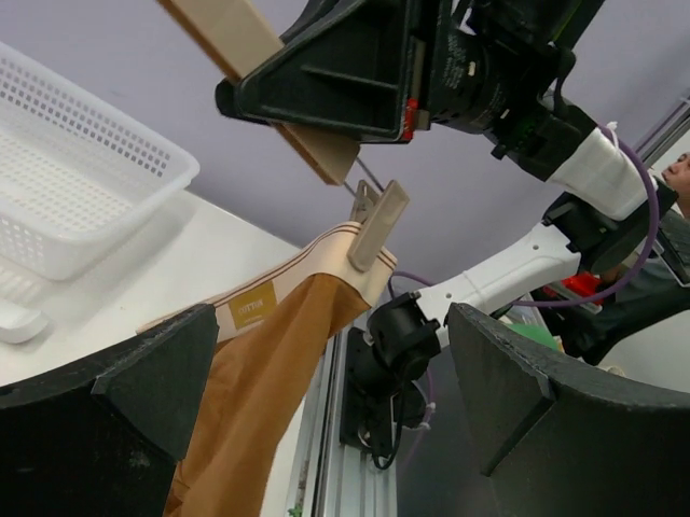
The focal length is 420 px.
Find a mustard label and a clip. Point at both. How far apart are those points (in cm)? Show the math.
Mustard label: pixel (254, 304), depth ≈ 25.5 cm
Clip: pixel (374, 210), depth ≈ 24.0 cm
Offset across the image ≈ 9.0 cm
Depth offset = 25.5 − 24.0 = 1.5 cm
Straight-line distance = √(offset across the image² + depth offset²) = √(9.0² + 1.5²) = 9.1 cm
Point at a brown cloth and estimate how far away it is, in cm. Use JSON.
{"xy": [262, 368], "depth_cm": 23.2}
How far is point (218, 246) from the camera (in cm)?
64.6
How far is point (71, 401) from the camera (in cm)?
7.2
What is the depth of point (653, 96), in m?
0.631
